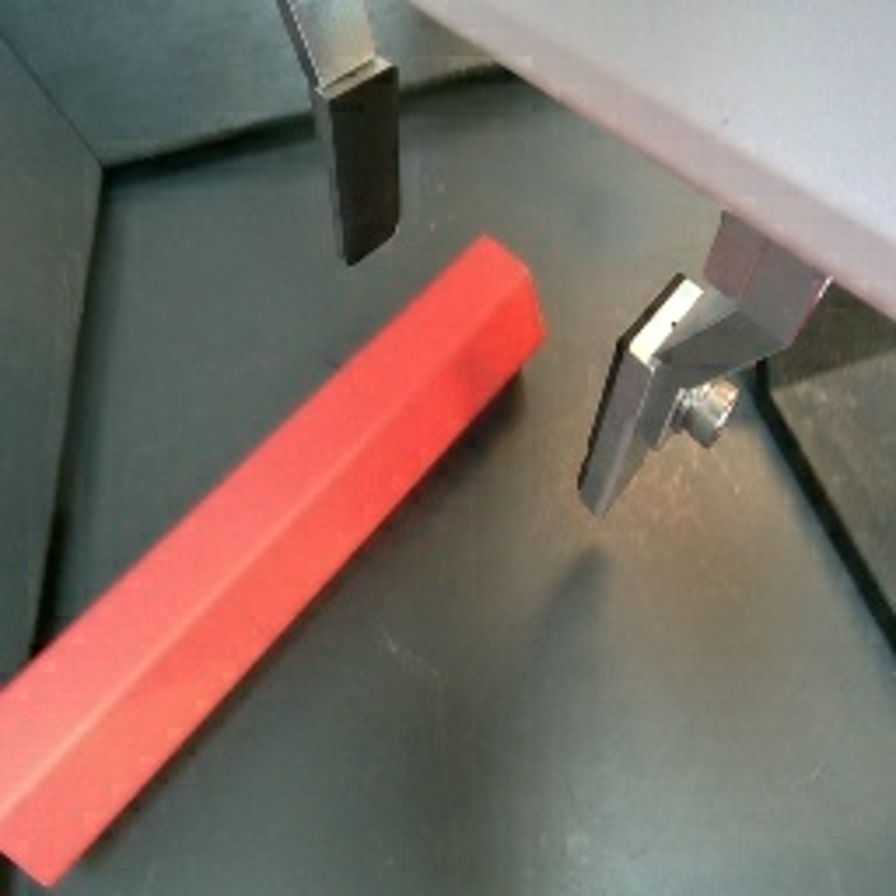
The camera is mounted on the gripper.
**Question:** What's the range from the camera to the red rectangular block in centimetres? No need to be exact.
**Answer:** 10 cm

